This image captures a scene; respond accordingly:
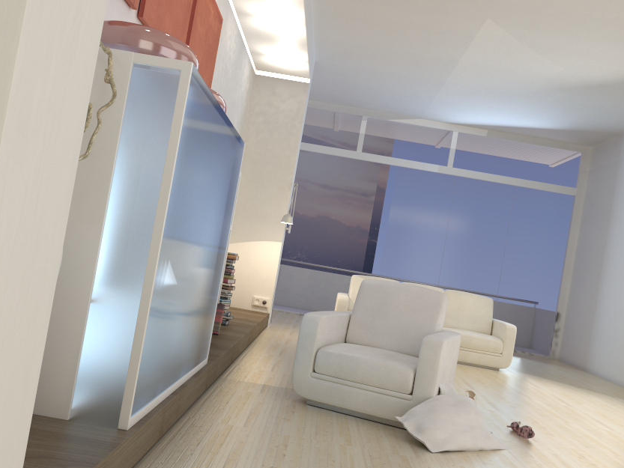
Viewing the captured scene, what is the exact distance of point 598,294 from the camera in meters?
9.80

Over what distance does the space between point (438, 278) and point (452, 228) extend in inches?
34.2

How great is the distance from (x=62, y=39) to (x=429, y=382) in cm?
311

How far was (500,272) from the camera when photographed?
1105 cm

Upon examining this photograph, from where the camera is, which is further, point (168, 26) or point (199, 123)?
point (168, 26)

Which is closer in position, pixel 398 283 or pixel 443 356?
pixel 443 356

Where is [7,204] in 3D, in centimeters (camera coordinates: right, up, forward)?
(-55, 5, 121)

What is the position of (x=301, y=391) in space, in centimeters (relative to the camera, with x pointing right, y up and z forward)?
(-7, -100, 419)

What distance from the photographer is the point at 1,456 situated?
4.46 ft

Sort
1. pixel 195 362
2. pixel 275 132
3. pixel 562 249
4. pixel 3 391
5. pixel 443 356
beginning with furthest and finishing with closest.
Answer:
pixel 562 249 → pixel 275 132 → pixel 443 356 → pixel 195 362 → pixel 3 391

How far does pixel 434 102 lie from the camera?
32.8 ft

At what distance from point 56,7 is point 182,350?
7.28 ft

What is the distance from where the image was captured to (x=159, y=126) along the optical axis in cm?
250

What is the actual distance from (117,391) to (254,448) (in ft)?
2.78

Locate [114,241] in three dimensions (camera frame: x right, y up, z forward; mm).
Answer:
(-739, -28, 2486)

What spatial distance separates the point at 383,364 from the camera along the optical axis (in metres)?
4.02

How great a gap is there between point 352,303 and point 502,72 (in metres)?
3.40

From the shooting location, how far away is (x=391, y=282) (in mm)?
4765

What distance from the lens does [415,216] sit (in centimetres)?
1112

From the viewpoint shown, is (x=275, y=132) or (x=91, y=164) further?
(x=275, y=132)

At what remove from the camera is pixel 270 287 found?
8510mm

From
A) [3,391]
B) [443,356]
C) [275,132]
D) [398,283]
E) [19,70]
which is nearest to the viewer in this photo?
[19,70]

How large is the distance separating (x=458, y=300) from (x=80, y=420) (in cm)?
665
